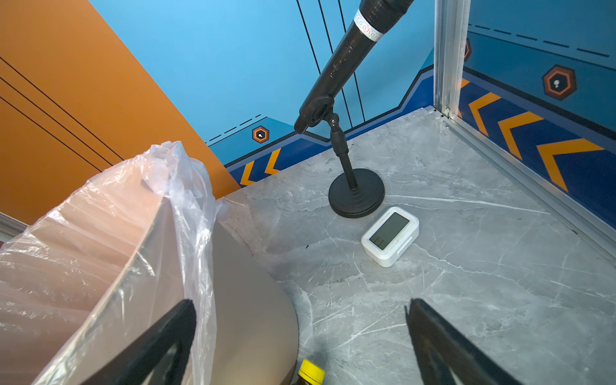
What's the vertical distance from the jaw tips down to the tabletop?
26.3 cm.
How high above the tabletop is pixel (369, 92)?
8.2 cm.
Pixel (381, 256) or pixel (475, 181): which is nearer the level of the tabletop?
Pixel (475, 181).
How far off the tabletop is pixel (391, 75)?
9.6 cm.
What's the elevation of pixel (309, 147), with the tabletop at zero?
1.5 cm.
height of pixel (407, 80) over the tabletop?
6.6 cm.
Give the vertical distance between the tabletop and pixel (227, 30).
31.8 cm.
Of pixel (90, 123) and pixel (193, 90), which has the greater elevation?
Pixel (90, 123).
